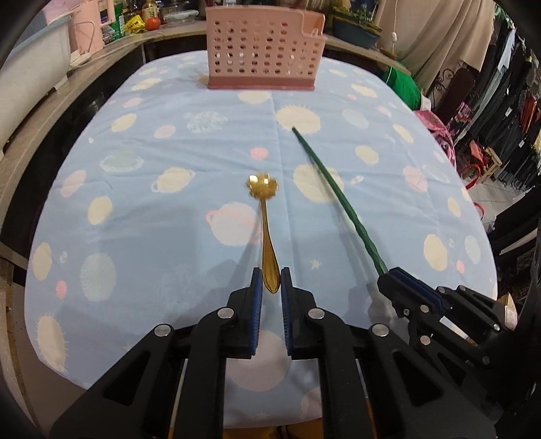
Answer this for the image: the planet-print desk seen at [151, 236] closer to the camera than pixel [248, 374]? no
Pixel [246, 220] or the pink basket seen at [263, 51], which one's closer? pixel [246, 220]
depth from camera for the green chopstick seen at [343, 198] It's about 19.6 centimeters away.
